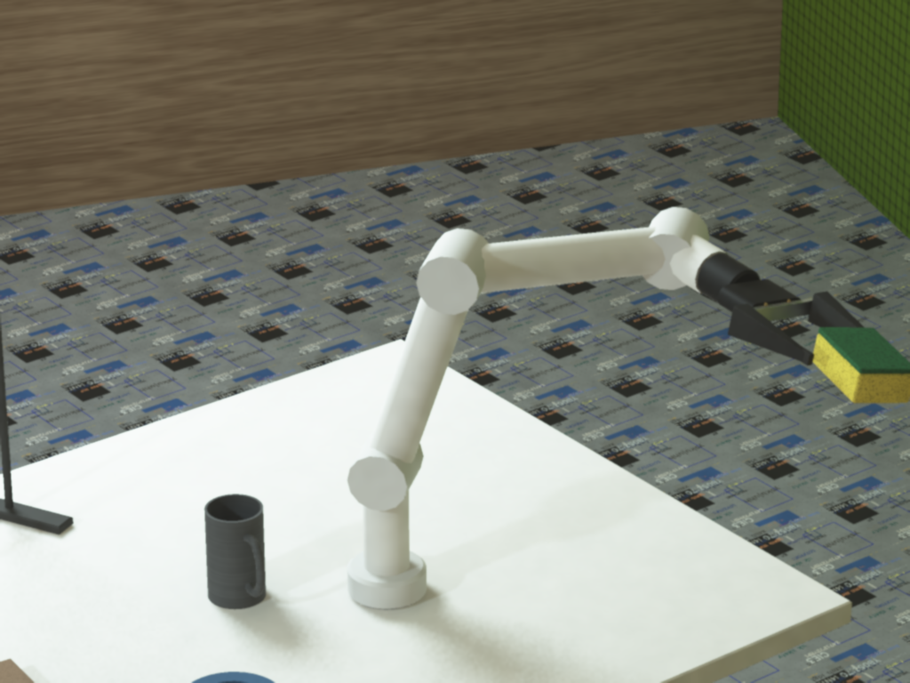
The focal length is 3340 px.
<question>Which one is less deep in the scene, the surface at column 828, row 390 or the sponge seen at column 863, row 365?</question>
<answer>The sponge seen at column 863, row 365</answer>
<question>Which one is less deep in the scene, the mug seen at column 235, row 550 or the surface at column 125, row 177?</question>
<answer>The mug seen at column 235, row 550</answer>
<question>Which one is less deep in the scene, the surface at column 111, row 89 or the surface at column 254, row 550?</question>
<answer>The surface at column 254, row 550</answer>
<question>Which one is less deep in the scene, the surface at column 801, row 466 or the surface at column 698, row 207?</question>
<answer>The surface at column 801, row 466</answer>
<question>i need the depth for the surface at column 145, row 285
[m]</question>
<answer>6.74 m</answer>
<question>How much distance lies between the surface at column 125, row 177 and the sponge seen at column 863, row 365, point to point? [m]</question>
<answer>3.83 m</answer>
<question>How long would a straight line from the mug seen at column 235, row 550 to the surface at column 111, row 89 be? [m]</question>
<answer>3.39 m</answer>
<question>Quick check: how far is the surface at column 801, row 466 from the surface at column 828, row 390? [m]</question>
<answer>0.31 m</answer>
